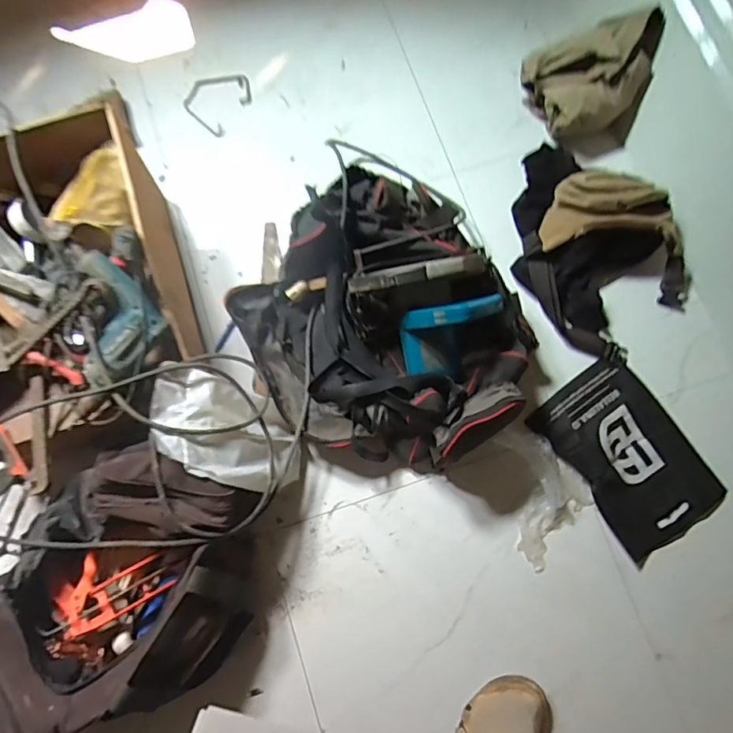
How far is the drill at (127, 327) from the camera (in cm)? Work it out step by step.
Edge pixels: (96, 251), (106, 385)
Actual size ≈ 21.7 cm
Size in pixels = √((106 - 96)² + (385 - 251)²) = 134 px
Focal length ≈ 530 px
Depth = focal length · actual size / size in pixels = 530 · 21.7 / 134 = 85.8 cm
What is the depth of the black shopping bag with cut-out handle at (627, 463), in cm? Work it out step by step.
Edge pixels: (568, 383), (685, 533)
Actual size ≈ 36.5 cm
Size in pixels = √((685 - 568)² + (533 - 383)²) = 190 px
Depth = focal length · actual size / size in pixels = 530 · 36.5 / 190 = 101.8 cm
